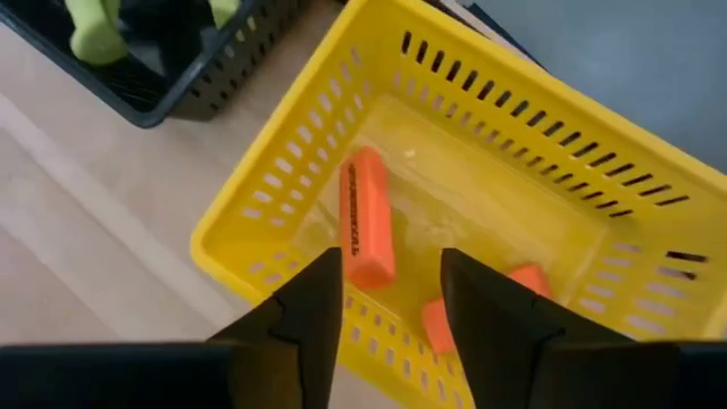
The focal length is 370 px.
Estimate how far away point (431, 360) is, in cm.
14.8
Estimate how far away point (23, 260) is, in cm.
17.5
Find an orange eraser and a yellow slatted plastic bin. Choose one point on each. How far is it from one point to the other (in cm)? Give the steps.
Orange eraser: at (365, 208), depth ~ 15.0 cm
Yellow slatted plastic bin: at (534, 181), depth ~ 17.0 cm
Difference in the image plane ~ 7.9 cm
Depth difference = 17.0 - 15.0 = 2.0 cm
Distance = sqrt(difference in the image plane**2 + depth difference**2) = sqrt(7.9**2 + 2.0**2) = 8.1 cm
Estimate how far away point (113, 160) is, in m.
0.179
